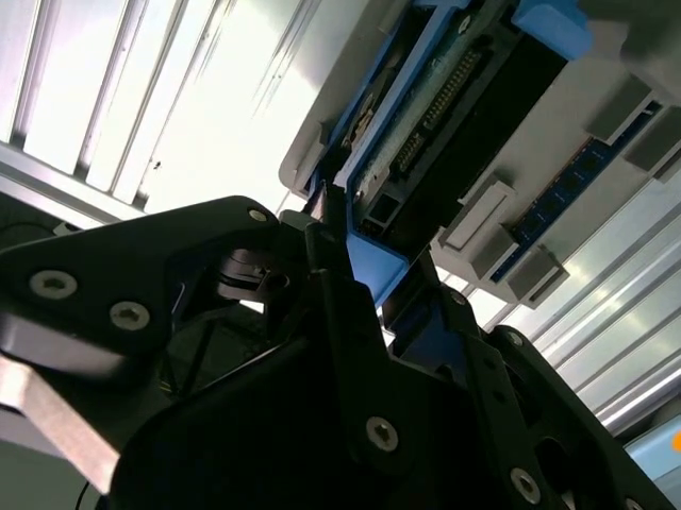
- Which is closer to the camera if you compare the disk at <458, 96> and point <57, 123>? Answer in a sentence.
- The disk at <458, 96> sits closer.
- I need to know: is point <245, 49> over 10 centimetres from the camera?
- yep
- Depth-wise, point <414, 315> or point <511, 279>: which comes first? Answer in a sentence.
- Point <414, 315> is closer to the camera.
